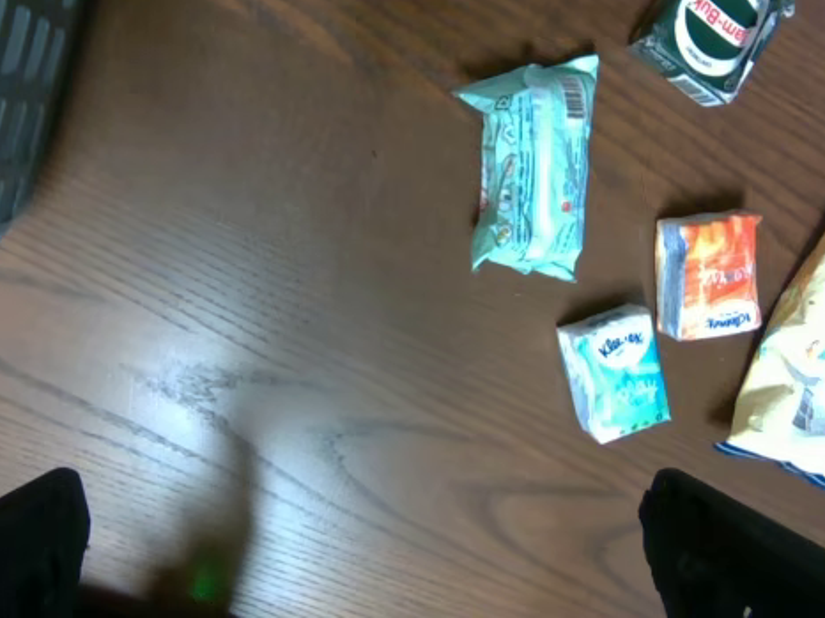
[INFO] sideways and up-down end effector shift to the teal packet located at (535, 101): 9 centimetres right / 3 centimetres up
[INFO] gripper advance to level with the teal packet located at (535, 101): 24 centimetres
